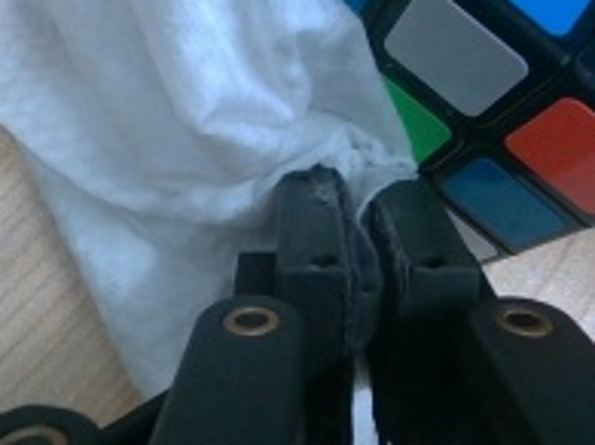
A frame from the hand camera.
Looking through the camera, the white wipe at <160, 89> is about 0.087 meters away.
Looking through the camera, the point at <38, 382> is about 0.101 meters away.
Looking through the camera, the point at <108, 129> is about 0.095 meters away.
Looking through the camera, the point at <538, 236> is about 0.099 meters away.
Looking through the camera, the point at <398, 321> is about 0.072 meters away.
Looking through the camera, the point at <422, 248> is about 0.074 meters away.
